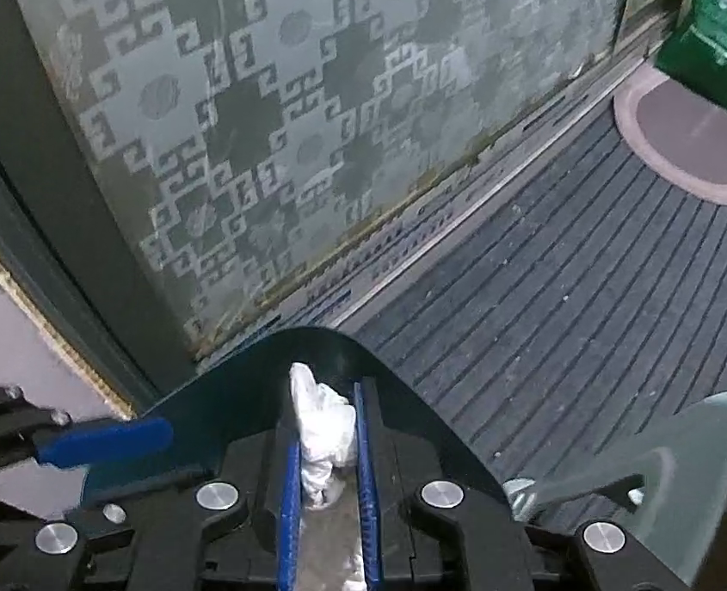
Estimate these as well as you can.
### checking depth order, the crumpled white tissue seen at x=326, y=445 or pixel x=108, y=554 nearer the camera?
pixel x=108, y=554

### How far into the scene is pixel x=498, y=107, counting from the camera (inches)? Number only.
25.6

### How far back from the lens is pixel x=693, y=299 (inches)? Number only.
27.7

